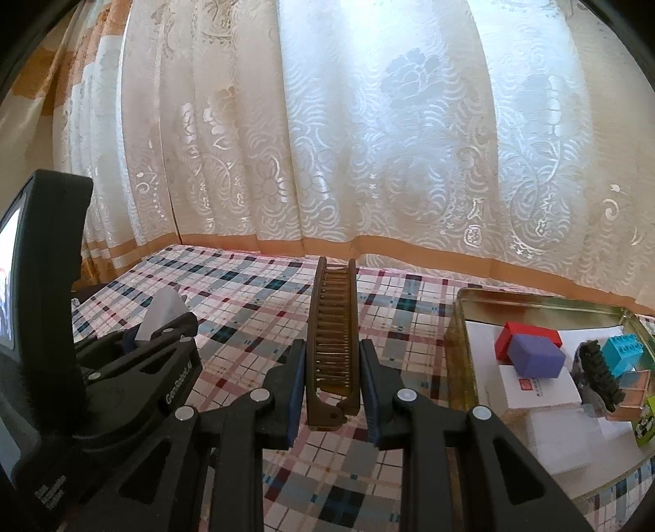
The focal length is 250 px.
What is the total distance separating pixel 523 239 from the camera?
260mm

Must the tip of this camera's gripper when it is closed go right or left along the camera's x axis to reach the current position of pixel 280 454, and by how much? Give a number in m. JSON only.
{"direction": "left", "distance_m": 0.034}

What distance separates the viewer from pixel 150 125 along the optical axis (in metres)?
0.338

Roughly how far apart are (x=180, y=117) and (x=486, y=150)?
485 mm

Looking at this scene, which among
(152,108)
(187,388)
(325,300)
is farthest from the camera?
(152,108)

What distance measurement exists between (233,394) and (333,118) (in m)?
0.321

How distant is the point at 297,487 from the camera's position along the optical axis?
0.116 m

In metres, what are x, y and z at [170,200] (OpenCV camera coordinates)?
(-0.340, -0.174, 0.438)

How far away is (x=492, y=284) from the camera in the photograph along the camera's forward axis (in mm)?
297

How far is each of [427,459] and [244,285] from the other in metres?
0.317

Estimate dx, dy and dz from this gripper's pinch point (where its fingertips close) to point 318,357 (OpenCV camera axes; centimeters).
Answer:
(-0.7, -0.2, -1.8)

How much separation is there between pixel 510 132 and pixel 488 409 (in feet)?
1.017

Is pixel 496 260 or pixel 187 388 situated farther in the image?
pixel 496 260

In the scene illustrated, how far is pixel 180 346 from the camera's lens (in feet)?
0.337

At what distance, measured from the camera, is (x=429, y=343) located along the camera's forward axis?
0.731 ft

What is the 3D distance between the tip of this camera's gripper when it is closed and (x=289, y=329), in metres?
0.130

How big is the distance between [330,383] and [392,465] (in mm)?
88

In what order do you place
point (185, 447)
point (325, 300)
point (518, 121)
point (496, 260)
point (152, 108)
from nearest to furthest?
point (185, 447) < point (325, 300) < point (518, 121) < point (496, 260) < point (152, 108)

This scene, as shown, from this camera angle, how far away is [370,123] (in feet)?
0.938

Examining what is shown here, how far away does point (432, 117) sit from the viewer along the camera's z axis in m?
0.228

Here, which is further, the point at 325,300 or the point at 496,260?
the point at 496,260

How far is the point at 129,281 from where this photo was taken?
360mm

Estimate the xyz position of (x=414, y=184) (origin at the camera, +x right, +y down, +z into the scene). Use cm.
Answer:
(10.7, -12.5, 29.1)

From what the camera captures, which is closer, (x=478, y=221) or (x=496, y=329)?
(x=496, y=329)

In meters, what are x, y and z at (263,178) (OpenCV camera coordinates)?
(-0.098, -0.153, 0.339)

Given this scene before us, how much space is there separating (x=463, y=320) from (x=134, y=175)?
24.97 inches

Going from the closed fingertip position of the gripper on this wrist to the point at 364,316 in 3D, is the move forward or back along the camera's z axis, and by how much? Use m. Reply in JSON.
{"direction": "forward", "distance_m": 0.135}
